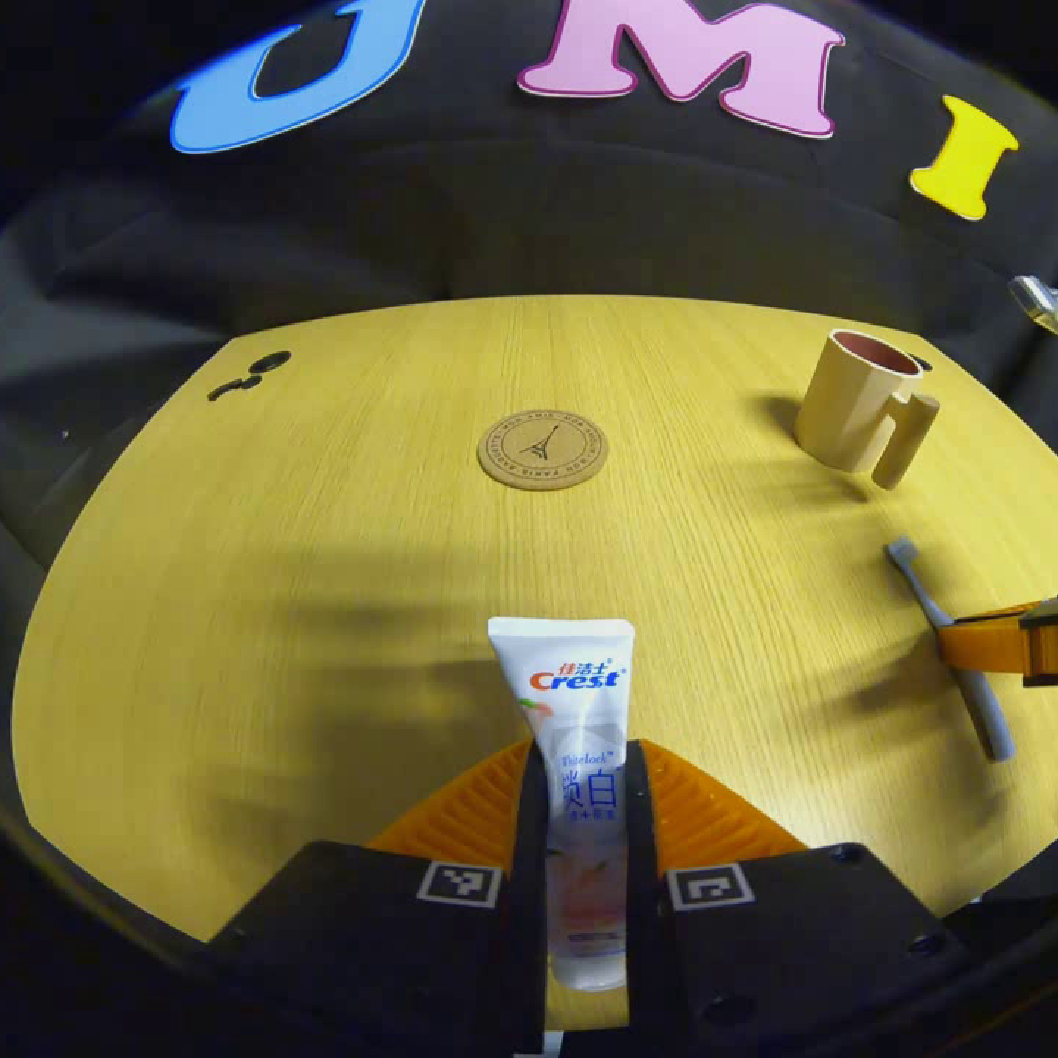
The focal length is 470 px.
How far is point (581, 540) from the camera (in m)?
0.27
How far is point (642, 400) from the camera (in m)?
0.37
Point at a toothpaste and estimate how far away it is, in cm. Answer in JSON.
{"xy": [572, 706], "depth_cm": 12.1}
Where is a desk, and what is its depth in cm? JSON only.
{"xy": [315, 587], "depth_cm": 23.3}
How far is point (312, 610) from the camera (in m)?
0.22
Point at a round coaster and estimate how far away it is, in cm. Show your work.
Position in the image: (542, 448)
Endpoints: (476, 451), (607, 451)
Size in the image = 607 - 476 = 131 px
Real size ≈ 9.2 cm
Depth = focal length * real size / size in the image = 470 * 9.2 / 131 = 33.0 cm
